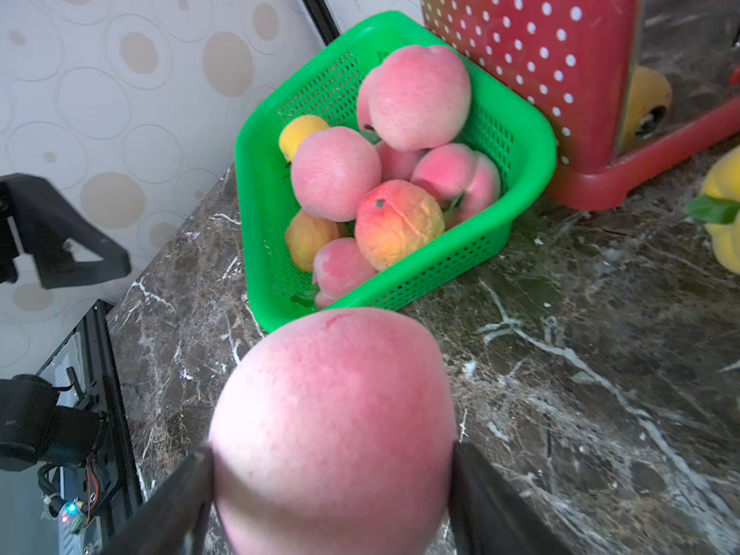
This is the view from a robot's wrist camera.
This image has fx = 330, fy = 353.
> fingers -> the pink peach near 337,168: lateral, vertical, depth?
[A] 0.1 centimeters to the right, 3.6 centimeters up, 22.2 centimeters forward [B] 0.1 centimeters to the right, 3.6 centimeters down, 22.2 centimeters forward
[A] 0.1 centimeters to the right, 3.6 centimeters up, 22.2 centimeters forward
> Determine whether the green basket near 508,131 is within 60 centimeters of the end-effector fingertips.
[A] Yes [B] No
[A] Yes
